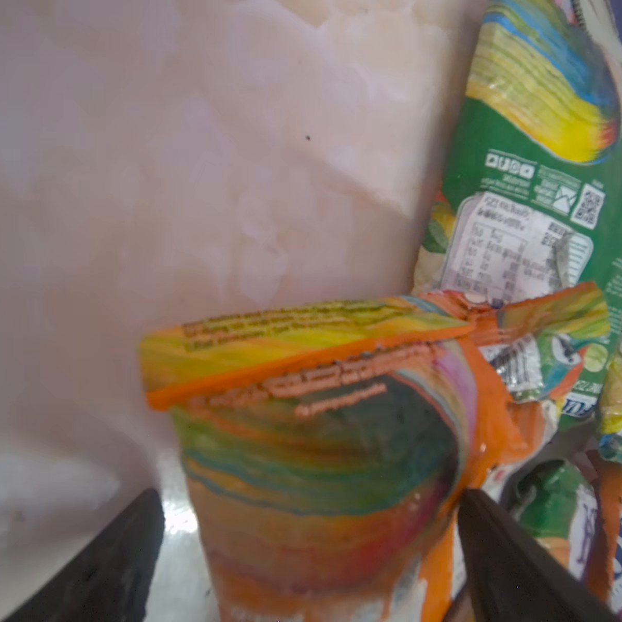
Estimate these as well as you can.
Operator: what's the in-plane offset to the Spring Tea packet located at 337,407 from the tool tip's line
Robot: 0.006 m right, 0.045 m up
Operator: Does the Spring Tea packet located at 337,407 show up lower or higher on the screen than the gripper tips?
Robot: higher
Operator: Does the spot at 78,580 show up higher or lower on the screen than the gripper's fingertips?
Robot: lower
